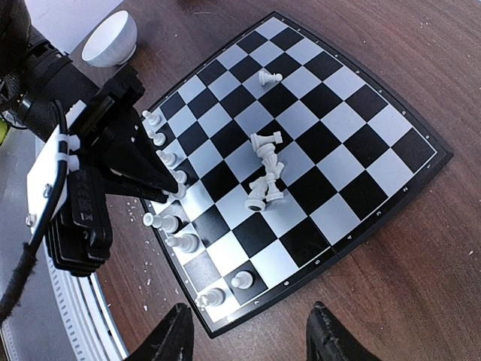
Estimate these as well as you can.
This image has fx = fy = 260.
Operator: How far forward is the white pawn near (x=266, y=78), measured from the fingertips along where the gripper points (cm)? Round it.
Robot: Still 21 centimeters.
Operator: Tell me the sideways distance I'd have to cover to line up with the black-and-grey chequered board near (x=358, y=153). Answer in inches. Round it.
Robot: Roughly 4 inches to the right.
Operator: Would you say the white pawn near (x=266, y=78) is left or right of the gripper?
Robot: Right, no doubt.
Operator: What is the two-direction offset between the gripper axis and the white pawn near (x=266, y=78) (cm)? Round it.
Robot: It's 2 centimeters to the right and 8 centimeters up in the gripper's frame.
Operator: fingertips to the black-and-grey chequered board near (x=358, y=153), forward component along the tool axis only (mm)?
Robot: 137 millimeters or so.
